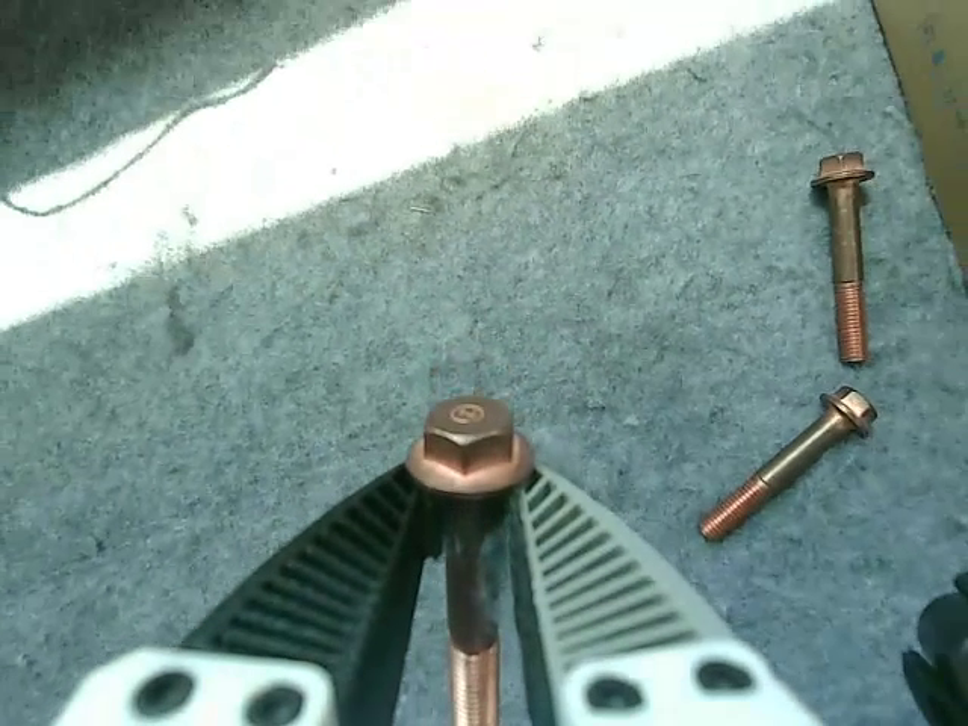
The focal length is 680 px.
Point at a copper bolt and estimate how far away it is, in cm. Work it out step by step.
Position in the image: (849, 412)
Edge pixels: (712, 510), (866, 400)
Span in the image = √((866 − 712)² + (510 − 400)²) = 189 px
Actual span ≈ 6.8 cm
Depth = focal length × actual span / span in the image = 680 × 6.8 / 189 = 24.5 cm
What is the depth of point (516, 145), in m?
0.274
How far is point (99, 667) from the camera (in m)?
0.286
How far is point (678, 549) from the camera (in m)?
0.260
